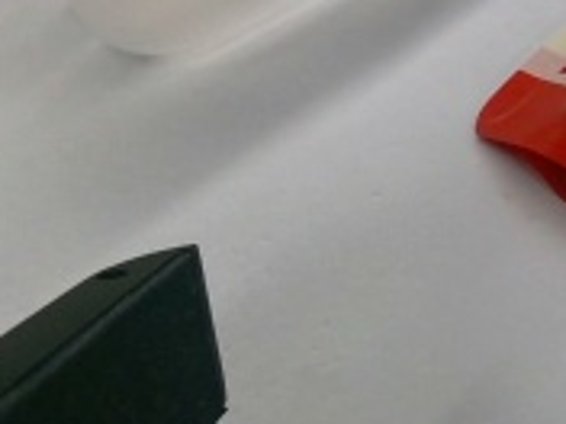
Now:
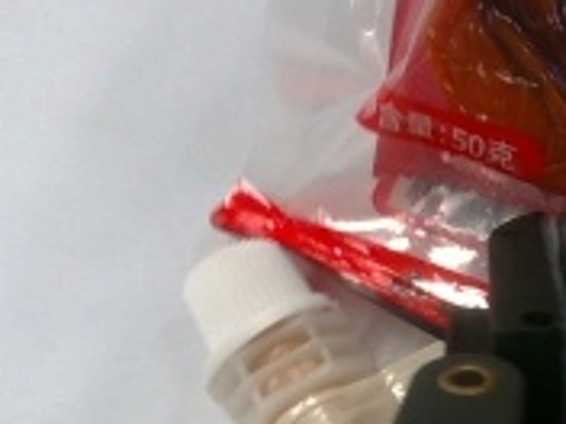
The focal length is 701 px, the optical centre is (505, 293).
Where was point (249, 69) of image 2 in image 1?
out of view
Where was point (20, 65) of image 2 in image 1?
out of view
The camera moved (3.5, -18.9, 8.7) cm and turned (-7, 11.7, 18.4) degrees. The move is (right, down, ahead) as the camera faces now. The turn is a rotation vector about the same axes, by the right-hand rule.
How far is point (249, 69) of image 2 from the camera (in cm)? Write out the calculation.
Same point in image 1: out of view, so can't triangulate
Estimated depth ≈ 14.1 cm
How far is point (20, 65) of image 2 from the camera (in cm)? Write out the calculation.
Same point in image 1: out of view, so can't triangulate
Estimated depth ≈ 14.3 cm
